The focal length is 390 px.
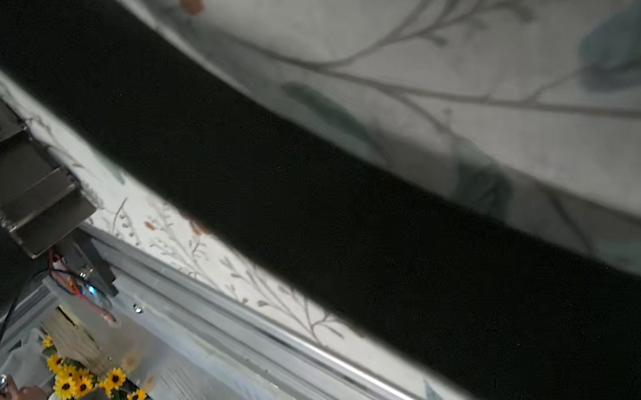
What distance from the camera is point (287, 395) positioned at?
0.786 feet

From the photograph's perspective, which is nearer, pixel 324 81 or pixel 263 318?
pixel 324 81

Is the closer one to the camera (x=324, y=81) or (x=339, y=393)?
(x=324, y=81)

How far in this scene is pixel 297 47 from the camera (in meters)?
0.09

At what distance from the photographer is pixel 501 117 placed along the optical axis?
71 millimetres

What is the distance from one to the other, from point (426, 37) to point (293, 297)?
0.371ft

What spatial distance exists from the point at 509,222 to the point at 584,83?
0.03m

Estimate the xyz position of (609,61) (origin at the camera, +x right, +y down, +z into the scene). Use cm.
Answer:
(4.2, -1.9, 5.8)

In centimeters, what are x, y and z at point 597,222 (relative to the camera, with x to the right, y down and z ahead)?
(5.0, 0.4, 7.3)

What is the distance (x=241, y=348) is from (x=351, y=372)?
9.3 cm

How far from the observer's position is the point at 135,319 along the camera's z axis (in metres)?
0.37

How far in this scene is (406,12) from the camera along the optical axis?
0.227 feet

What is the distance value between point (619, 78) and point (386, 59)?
37 millimetres

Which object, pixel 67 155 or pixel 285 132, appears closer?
pixel 285 132

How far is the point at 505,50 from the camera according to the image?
6.4 cm

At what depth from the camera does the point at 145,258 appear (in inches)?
9.55

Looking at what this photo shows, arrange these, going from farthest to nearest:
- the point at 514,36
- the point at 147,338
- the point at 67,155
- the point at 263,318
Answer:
the point at 147,338 > the point at 67,155 > the point at 263,318 > the point at 514,36

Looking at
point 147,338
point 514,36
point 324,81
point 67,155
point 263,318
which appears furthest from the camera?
point 147,338

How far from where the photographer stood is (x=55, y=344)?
705mm

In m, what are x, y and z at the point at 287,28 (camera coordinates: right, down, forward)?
(-0.007, -0.035, 0.085)

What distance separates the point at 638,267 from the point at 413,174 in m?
0.04

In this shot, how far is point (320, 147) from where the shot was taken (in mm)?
98

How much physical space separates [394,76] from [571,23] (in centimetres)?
3.0
